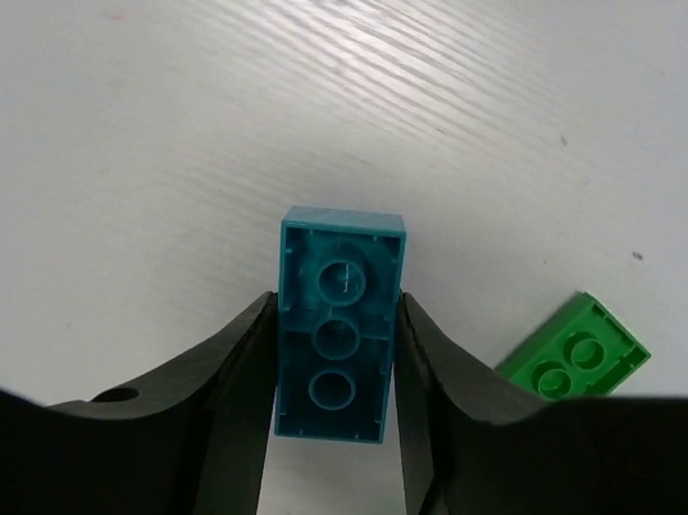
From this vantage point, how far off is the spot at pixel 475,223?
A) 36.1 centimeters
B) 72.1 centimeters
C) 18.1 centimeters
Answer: C
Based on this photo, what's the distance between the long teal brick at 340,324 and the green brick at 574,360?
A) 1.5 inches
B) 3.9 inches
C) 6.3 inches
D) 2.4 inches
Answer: B
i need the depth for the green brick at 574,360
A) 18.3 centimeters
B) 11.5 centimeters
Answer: A
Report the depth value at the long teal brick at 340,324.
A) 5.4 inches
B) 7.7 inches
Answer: A
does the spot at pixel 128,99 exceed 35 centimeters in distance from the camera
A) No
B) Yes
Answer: A
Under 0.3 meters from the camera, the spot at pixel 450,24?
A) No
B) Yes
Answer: B
